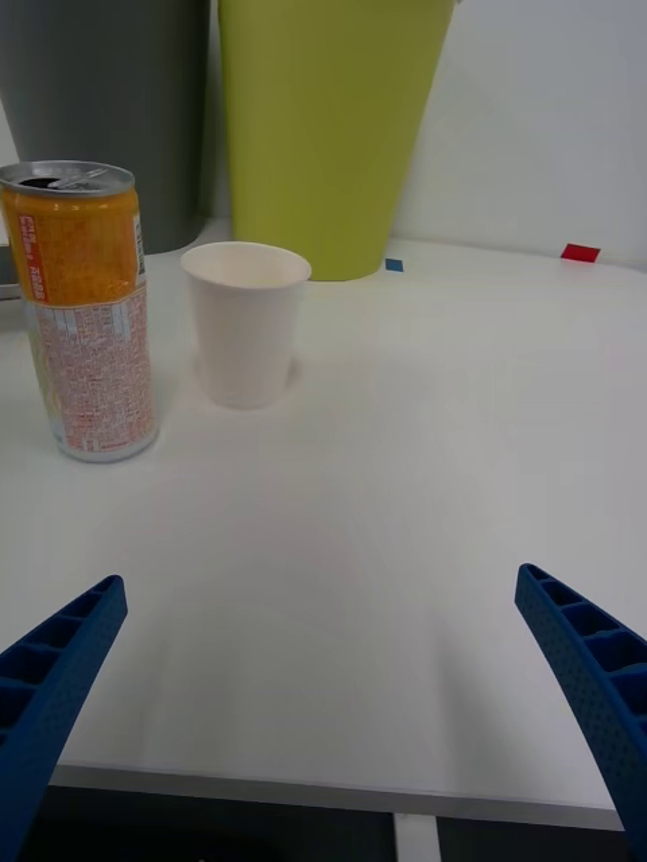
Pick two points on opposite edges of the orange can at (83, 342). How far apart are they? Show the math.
Real span ≈ 13.7 cm
Edges: (65, 162), (95, 461)
Span in the image = √((95 - 65)² + (461 - 162)²) = 301 px
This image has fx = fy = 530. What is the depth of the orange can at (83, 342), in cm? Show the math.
Depth = focal length · real span / span in the image = 530 · 13.7 / 301 = 24.1 cm
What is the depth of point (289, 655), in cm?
20.0
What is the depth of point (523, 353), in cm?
43.0
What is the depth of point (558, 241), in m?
0.65
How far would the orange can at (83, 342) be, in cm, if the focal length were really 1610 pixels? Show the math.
Depth = focal length · real span / span in the image = 1610 · 13.7 / 301 = 73.3 cm
